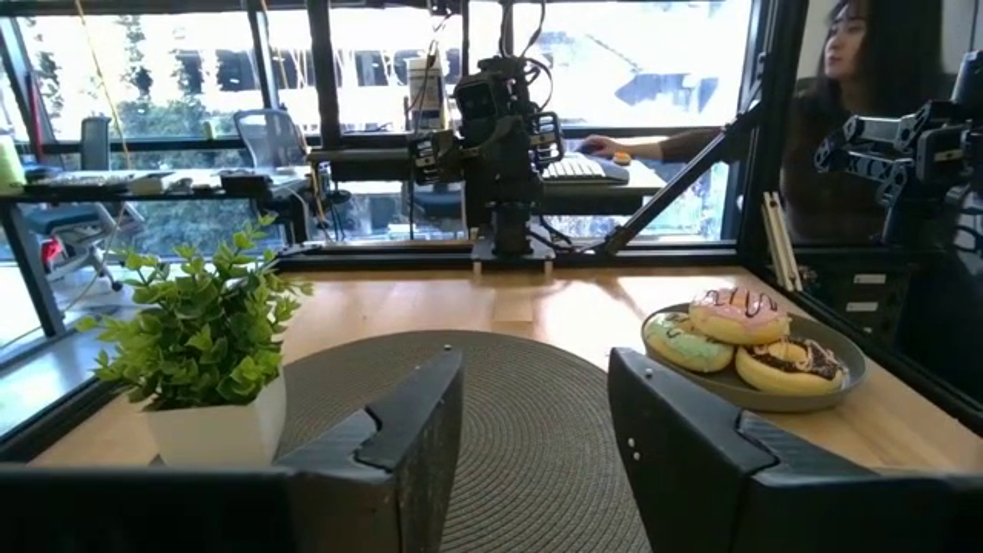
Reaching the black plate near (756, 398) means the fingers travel 200 mm right, 170 mm down and 249 mm forward.
